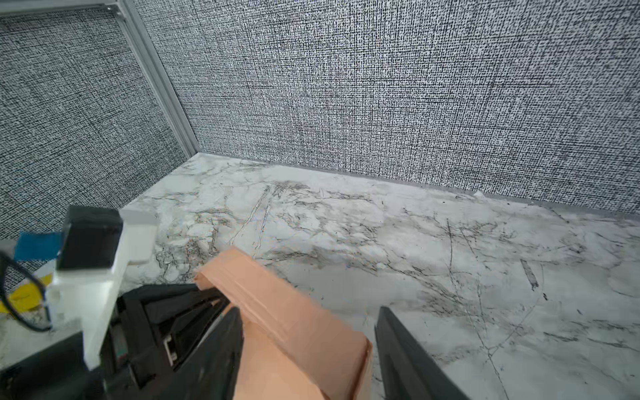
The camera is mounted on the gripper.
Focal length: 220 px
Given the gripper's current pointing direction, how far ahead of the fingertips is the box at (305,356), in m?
0.018

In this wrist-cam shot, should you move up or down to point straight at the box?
down

